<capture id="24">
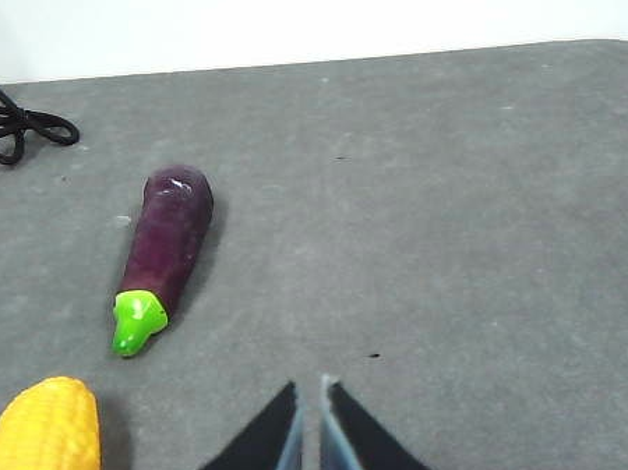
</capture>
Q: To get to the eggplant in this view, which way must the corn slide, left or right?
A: right
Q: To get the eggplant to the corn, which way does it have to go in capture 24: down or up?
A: down
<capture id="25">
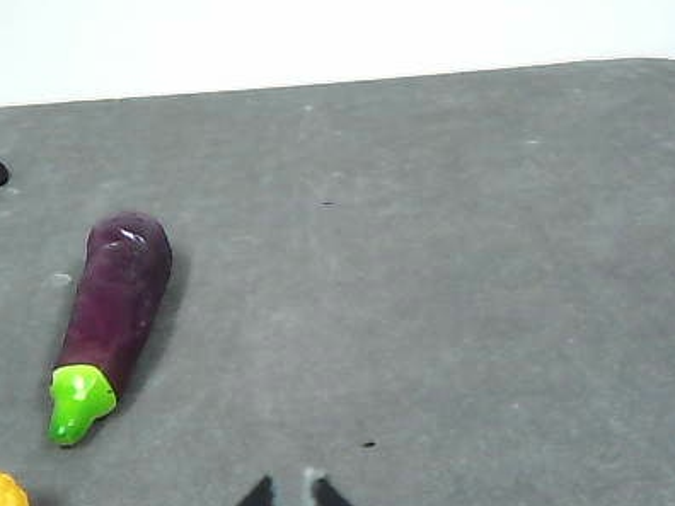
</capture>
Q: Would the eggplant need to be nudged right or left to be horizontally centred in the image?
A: right
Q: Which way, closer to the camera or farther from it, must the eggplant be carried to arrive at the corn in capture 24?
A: closer
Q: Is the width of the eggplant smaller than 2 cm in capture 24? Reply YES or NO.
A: NO
